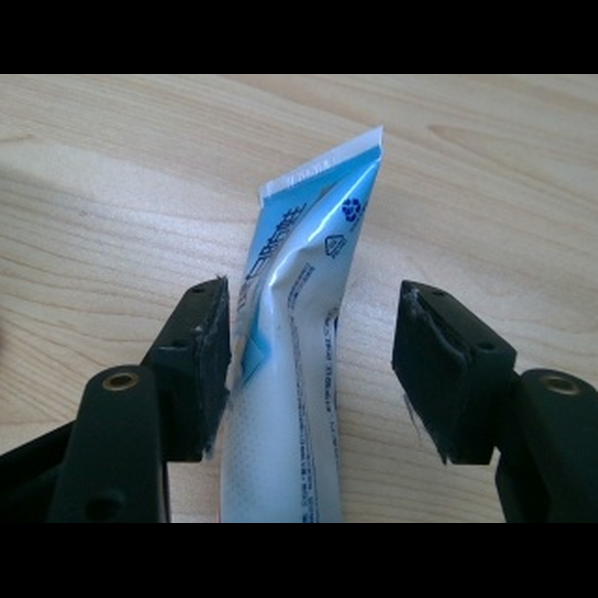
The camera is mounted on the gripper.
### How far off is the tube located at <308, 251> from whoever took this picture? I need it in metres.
0.105m.

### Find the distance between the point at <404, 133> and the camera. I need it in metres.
0.173m.

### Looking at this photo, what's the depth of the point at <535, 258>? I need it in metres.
0.161m.

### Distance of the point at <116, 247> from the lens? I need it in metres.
0.148m.

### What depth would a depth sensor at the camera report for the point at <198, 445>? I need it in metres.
0.076m.

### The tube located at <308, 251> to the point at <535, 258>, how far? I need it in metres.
0.106m.

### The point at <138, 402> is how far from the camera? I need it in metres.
0.063m.

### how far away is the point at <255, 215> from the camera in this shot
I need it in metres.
0.156m.

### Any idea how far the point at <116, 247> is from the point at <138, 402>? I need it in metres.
0.101m.

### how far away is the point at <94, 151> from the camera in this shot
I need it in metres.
0.158m.

